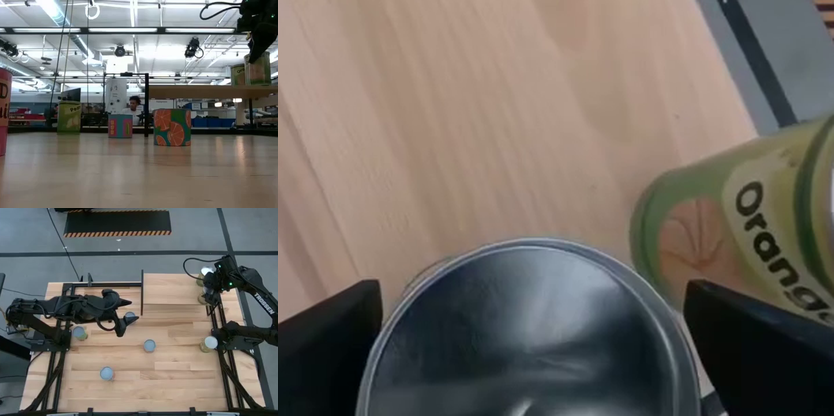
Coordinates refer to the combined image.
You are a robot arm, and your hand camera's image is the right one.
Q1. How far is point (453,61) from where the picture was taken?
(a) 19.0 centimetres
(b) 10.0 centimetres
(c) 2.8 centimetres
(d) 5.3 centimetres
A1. a

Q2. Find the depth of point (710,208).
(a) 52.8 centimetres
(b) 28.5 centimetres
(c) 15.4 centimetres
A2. c

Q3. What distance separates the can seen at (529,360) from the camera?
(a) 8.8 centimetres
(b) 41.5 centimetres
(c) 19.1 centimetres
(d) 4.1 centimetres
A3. a

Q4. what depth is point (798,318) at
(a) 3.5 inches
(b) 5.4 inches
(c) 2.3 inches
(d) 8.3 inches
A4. a

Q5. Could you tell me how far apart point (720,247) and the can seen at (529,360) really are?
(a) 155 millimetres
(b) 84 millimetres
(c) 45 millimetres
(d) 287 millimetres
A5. b

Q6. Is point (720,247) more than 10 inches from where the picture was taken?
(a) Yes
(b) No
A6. b

